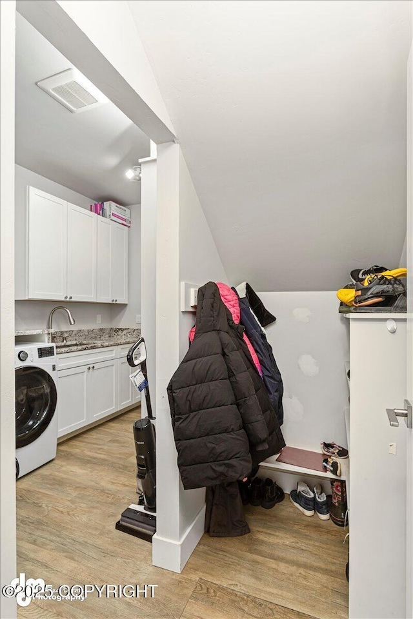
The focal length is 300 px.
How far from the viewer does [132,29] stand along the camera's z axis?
1.06 meters

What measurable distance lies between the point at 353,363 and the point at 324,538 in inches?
43.1

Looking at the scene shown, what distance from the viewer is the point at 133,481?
2.15 metres

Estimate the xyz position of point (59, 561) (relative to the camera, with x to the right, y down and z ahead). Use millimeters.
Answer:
(-707, 1209, 1460)

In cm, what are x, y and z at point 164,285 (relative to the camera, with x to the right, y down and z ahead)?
(-19, -11, 142)

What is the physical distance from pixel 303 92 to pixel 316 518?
2148 millimetres

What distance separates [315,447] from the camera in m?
2.01

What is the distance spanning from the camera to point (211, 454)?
1202 millimetres

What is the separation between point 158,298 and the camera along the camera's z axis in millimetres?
1435

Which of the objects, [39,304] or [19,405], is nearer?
[19,405]

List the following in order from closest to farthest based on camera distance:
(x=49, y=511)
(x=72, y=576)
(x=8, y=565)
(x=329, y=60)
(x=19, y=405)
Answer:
(x=8, y=565)
(x=329, y=60)
(x=72, y=576)
(x=49, y=511)
(x=19, y=405)

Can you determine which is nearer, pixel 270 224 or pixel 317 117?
pixel 317 117

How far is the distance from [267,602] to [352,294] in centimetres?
133

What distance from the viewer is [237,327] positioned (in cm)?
156

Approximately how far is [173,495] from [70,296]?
239 cm

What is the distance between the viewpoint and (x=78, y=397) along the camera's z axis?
2.87 metres

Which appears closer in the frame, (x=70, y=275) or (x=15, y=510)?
(x=15, y=510)

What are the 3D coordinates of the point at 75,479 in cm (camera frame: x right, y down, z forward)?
(-94, 122, 219)

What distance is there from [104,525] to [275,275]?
178 cm

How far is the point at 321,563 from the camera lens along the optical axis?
1.44 metres

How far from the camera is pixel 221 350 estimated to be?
1.33m

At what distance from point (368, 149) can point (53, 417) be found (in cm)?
273

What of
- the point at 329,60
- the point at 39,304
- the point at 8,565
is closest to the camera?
the point at 8,565
